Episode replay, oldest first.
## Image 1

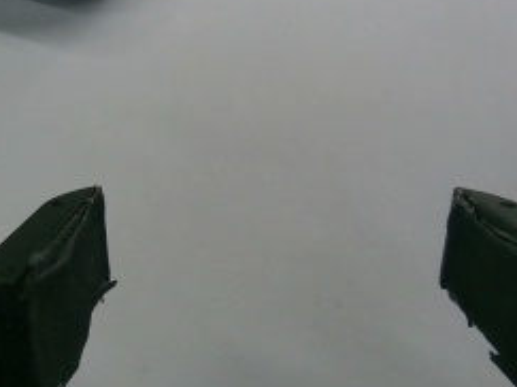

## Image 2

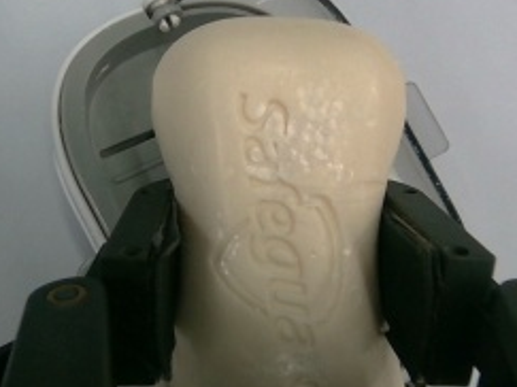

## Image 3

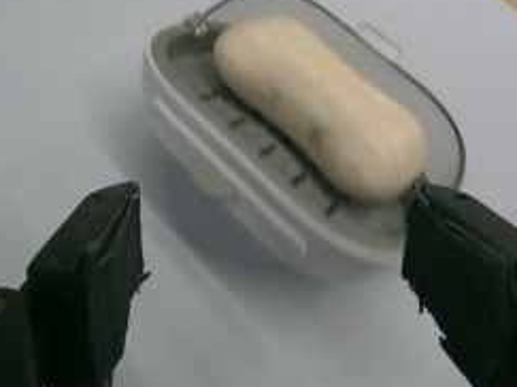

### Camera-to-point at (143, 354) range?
Maybe 7.0 inches.

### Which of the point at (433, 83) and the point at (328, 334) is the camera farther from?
The point at (433, 83) is more distant.

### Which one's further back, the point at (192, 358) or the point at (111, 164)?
The point at (111, 164) is deeper.

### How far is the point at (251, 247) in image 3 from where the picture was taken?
I'd say 7.9 inches.

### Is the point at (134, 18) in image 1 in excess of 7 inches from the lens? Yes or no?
yes

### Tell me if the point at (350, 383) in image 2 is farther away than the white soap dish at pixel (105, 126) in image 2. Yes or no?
no

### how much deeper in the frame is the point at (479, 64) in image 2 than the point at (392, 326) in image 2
That's about 4.5 inches.

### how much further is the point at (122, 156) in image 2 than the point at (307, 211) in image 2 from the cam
Looks like 1.8 inches.

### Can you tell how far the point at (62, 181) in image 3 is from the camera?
It's roughly 7.9 inches from the lens.

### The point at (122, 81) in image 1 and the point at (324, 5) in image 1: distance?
Roughly 5.2 inches.

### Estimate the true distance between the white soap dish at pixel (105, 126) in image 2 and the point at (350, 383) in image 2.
I get 3.4 inches.

